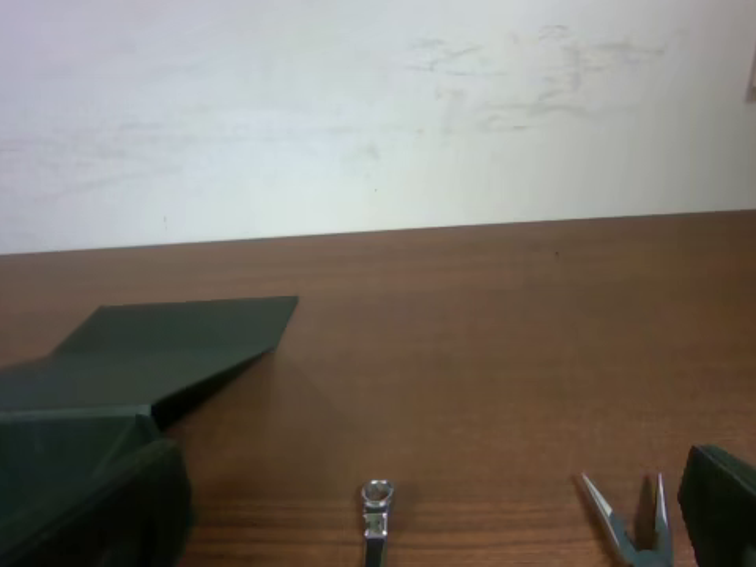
tool tip to the silver wrench ... 22.0 centimetres.
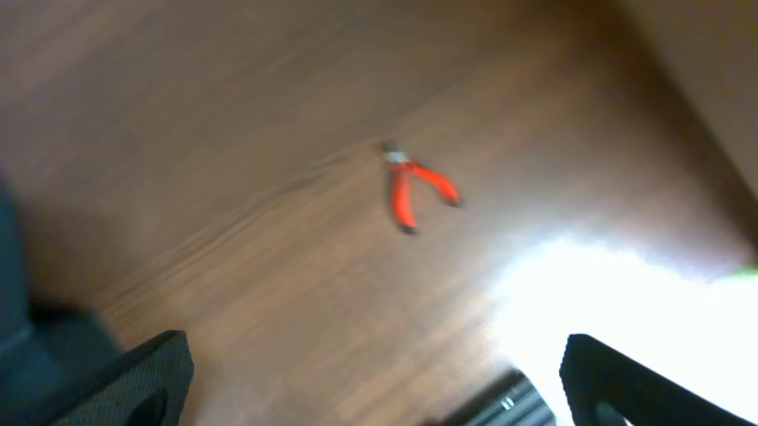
tool tip to the red pliers ... 36.6 centimetres.
